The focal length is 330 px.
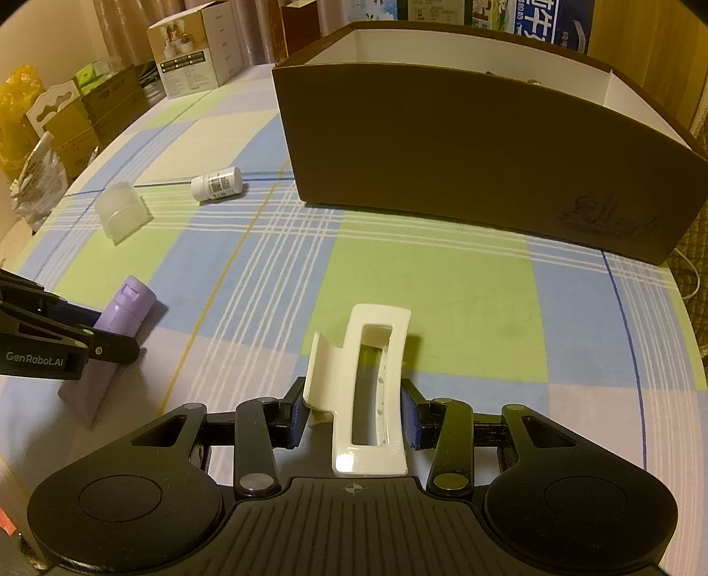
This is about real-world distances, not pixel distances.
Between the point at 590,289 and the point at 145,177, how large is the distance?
484 millimetres

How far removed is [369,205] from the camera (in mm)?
252

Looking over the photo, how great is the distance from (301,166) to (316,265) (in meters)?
0.079

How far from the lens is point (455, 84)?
0.507 feet

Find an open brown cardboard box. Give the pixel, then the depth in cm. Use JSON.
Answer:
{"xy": [487, 146], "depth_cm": 18.4}

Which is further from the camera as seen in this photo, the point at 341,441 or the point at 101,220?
the point at 101,220

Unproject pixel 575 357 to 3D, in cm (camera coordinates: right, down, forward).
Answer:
(14.0, 3.1, 17.2)

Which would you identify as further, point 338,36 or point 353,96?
point 338,36

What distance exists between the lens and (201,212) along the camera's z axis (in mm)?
282

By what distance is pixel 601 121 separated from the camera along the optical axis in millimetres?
137

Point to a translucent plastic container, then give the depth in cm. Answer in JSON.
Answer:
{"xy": [121, 213], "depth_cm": 26.8}

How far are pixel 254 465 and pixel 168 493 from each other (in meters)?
0.021

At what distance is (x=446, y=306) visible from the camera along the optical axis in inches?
7.95

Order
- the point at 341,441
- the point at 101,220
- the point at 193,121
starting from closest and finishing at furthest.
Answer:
the point at 341,441, the point at 101,220, the point at 193,121

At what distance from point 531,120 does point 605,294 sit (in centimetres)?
13.7

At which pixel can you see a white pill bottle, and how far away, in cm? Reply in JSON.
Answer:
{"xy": [217, 183], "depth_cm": 27.4}

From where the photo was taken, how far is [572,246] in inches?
8.81

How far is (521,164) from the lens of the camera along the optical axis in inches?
7.29

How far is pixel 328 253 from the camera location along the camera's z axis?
23.5 cm

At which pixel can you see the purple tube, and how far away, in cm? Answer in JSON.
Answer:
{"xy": [126, 308], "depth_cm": 18.8}

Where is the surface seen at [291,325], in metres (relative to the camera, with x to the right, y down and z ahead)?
(-0.037, 0.011, 0.202)
